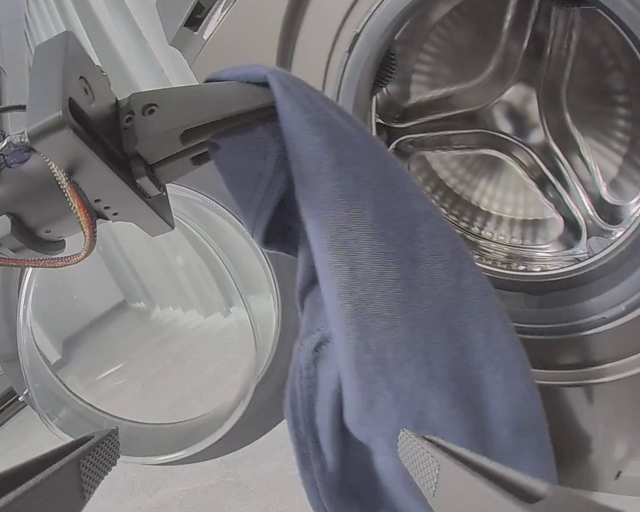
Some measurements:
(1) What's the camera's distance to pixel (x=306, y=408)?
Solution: Around 13.4 cm
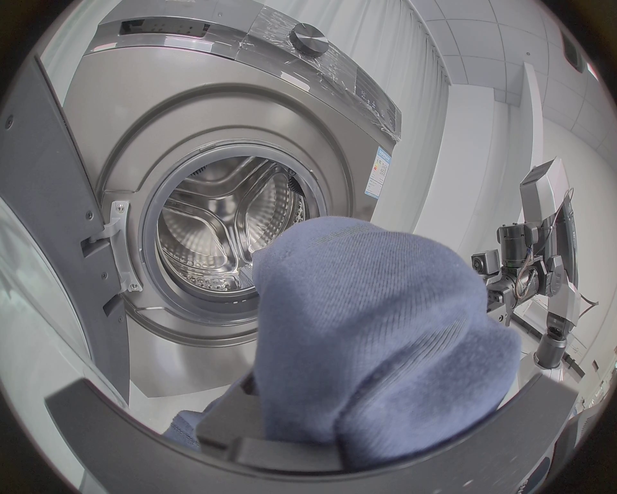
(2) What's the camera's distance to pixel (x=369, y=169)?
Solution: Around 32.7 cm
